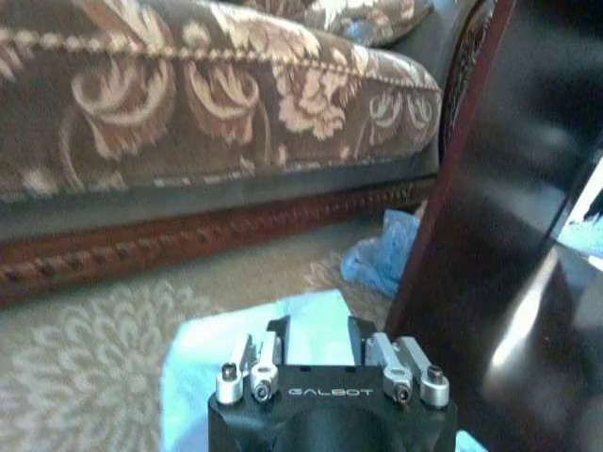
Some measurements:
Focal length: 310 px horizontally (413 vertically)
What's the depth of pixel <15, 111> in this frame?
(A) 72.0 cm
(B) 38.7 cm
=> (B)
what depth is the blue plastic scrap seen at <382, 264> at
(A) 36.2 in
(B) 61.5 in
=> (A)
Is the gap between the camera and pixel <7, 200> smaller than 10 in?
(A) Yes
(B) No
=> (B)
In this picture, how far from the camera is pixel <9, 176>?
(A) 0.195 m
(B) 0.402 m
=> (B)
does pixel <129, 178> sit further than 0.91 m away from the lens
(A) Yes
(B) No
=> (B)
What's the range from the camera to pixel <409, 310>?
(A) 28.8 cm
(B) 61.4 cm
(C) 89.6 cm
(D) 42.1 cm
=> (B)
